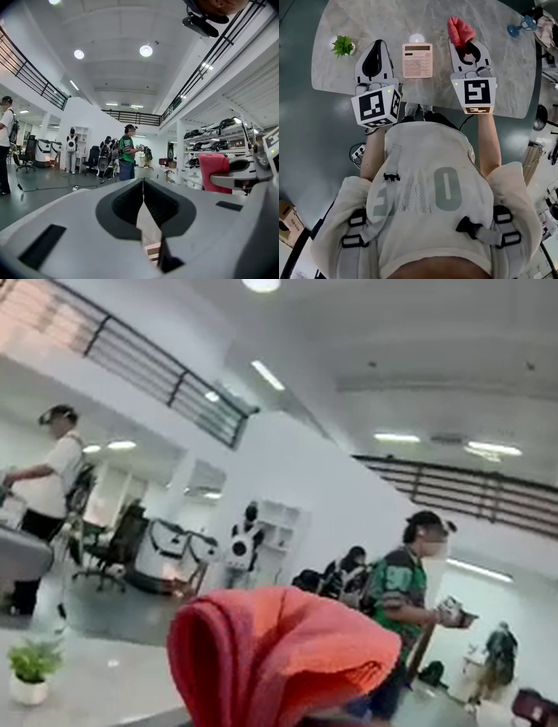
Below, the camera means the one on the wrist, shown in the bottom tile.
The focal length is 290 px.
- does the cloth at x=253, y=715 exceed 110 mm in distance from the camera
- No.
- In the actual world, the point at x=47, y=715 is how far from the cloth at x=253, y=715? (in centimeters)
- Approximately 46.6 cm.
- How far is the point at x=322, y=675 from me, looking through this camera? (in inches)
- Approximately 3.0 in.
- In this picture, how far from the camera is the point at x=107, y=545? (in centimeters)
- Approximately 340.0 cm.
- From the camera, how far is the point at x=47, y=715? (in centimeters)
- Approximately 27.8 cm.
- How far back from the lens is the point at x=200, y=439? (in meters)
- Approximately 4.888 m.
